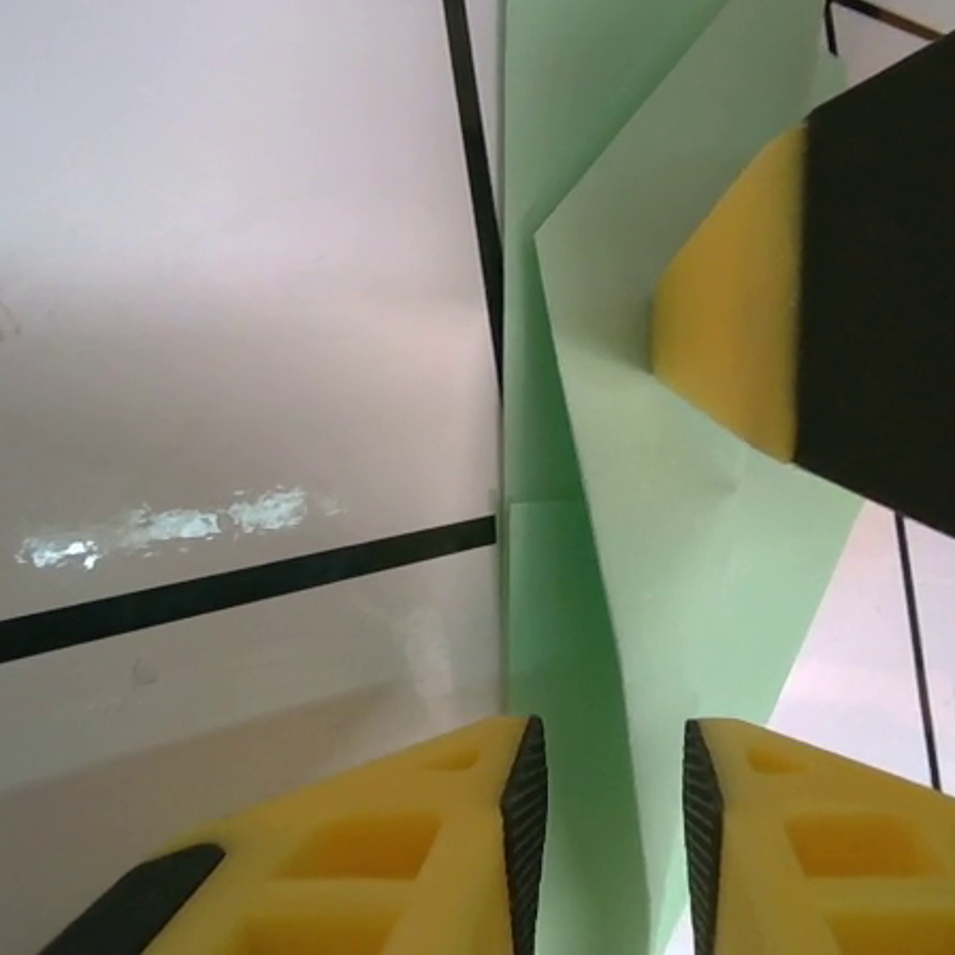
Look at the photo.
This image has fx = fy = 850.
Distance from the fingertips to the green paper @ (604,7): 11.7 centimeters.
